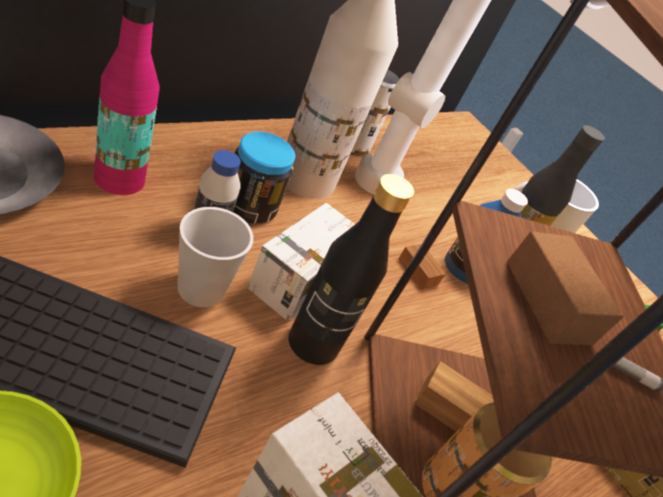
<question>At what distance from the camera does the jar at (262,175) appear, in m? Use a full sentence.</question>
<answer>From where the picture was taken, the jar at (262,175) is about 0.690 metres away.</answer>
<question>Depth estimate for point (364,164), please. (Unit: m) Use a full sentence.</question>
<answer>Point (364,164) sits 0.865 metres from the camera.</answer>
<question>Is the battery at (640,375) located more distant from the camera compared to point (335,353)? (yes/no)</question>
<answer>no</answer>
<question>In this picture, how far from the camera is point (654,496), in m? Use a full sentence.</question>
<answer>Point (654,496) appears at a camera distance of 0.620 metres.</answer>
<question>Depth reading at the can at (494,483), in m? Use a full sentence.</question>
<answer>The z-distance from the camera to the can at (494,483) is 0.477 metres.</answer>
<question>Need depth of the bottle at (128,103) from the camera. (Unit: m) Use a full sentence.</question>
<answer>The camera is separated from the bottle at (128,103) by 0.617 metres.</answer>
